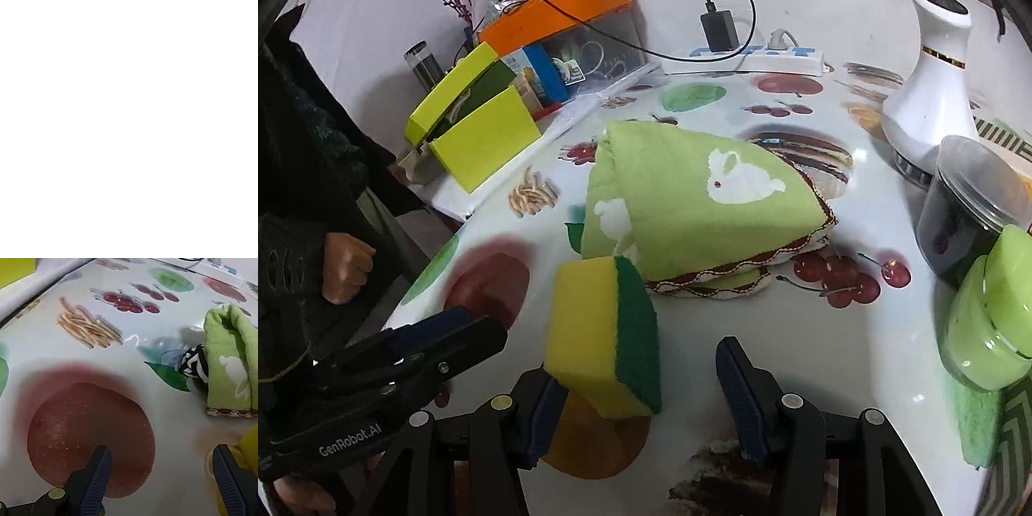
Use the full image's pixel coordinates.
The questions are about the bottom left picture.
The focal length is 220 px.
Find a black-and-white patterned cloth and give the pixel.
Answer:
(192, 362)

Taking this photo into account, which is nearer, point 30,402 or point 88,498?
point 88,498

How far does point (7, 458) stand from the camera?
114 millimetres

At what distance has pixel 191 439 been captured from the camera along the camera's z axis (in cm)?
15.4

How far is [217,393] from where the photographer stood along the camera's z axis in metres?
0.16

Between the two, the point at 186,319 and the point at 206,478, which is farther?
the point at 186,319

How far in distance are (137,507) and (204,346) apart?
13.1 centimetres

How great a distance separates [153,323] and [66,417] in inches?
5.82

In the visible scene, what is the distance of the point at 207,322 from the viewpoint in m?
0.17

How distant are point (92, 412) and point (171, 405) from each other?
6.1 cm

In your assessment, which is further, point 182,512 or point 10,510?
point 182,512

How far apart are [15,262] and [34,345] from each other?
193 mm

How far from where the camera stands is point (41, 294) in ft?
0.99

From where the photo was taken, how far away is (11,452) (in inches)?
4.59

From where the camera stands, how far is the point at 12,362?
0.16 meters

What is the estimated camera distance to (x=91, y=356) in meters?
0.18

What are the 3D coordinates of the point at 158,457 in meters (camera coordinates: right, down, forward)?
(0.019, 0.046, 0.141)

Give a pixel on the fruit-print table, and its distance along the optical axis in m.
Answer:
(23,348), 0.169 m

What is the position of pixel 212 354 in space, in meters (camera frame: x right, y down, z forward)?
(0.066, -0.027, 0.168)

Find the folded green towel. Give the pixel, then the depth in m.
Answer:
(241, 358), 0.167 m
